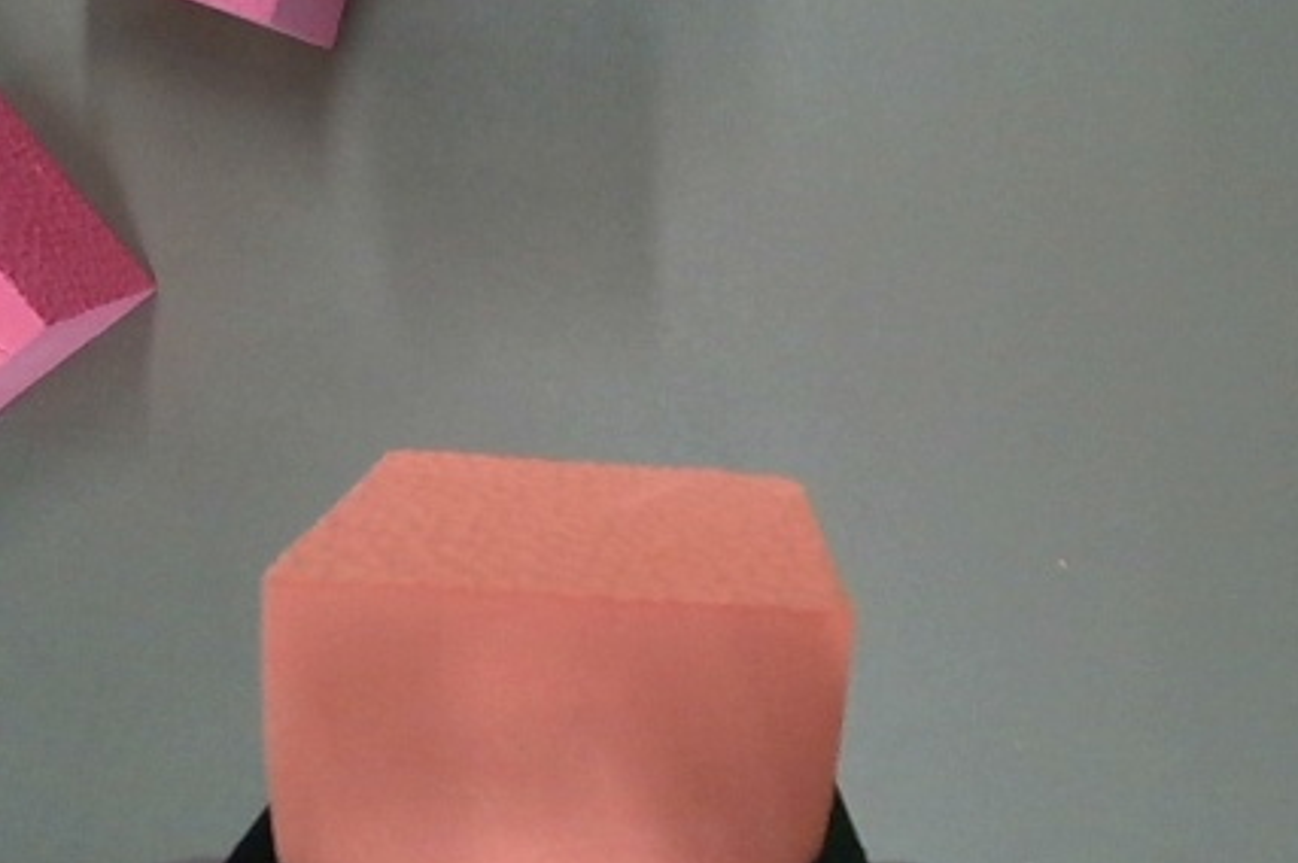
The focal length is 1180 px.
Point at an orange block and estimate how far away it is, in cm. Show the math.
Pixel: (557, 676)
Edges: (272, 783), (831, 783)
Size in pixels = 831 − 272 = 559 px
Real size ≈ 5.6 cm
Depth = focal length × real size / size in pixels = 1180 × 5.6 / 559 = 11.8 cm
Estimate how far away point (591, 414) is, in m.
0.30
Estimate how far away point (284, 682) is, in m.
0.11
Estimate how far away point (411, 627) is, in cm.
11.2
